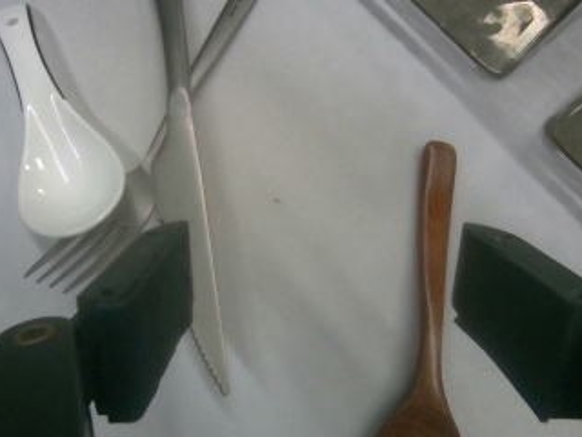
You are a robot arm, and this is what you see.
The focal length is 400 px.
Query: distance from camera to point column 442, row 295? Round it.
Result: 17 centimeters.
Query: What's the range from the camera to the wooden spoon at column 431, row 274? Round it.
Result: 17 centimeters.
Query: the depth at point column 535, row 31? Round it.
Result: 22 centimeters.
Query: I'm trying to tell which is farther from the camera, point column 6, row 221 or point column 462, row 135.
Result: Point column 462, row 135.
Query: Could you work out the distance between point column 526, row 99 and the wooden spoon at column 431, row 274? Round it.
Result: 12 centimeters.
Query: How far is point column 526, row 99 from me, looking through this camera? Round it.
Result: 21 centimeters.
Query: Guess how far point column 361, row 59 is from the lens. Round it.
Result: 21 centimeters.
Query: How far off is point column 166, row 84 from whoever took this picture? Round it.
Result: 19 centimeters.
